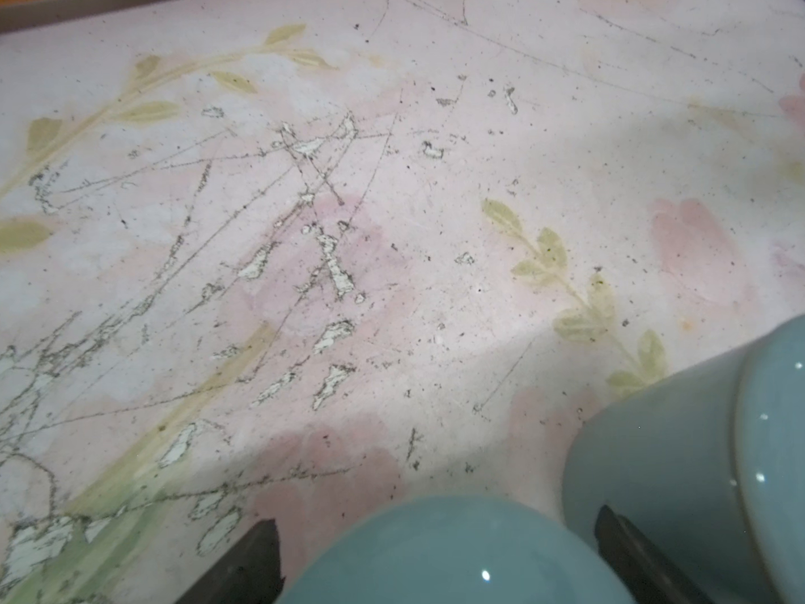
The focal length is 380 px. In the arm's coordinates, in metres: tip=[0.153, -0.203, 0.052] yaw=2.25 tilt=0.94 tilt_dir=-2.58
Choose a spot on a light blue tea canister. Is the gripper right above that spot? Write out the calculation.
Light blue tea canister: at (797, 465)
Spot straight below the gripper: (420, 536)
Offset right in the picture ≈ 0.060 m
Offset up in the picture ≈ 0.013 m
Picture right, in the arm's axes = (cos(yaw), sin(yaw)) = (cos(2.25), sin(2.25)) = (-0.628, 0.778)
Picture up, in the arm's axes = (-sin(yaw), cos(yaw)) = (-0.778, -0.628)
Move = offset right * picture right + offset up * picture up = 0.060 * (-0.628, 0.778) + 0.013 * (-0.778, -0.628) = (-0.048, 0.039) m
Target = tip + move = (0.153, -0.203) + (-0.048, 0.039) = (0.105, -0.164) m
Distance to move = sqrt((-0.048)^2 + 0.039^2) = 0.062 m
Lined up (within 0.02 m)? 0.062 >= 0.02, so no
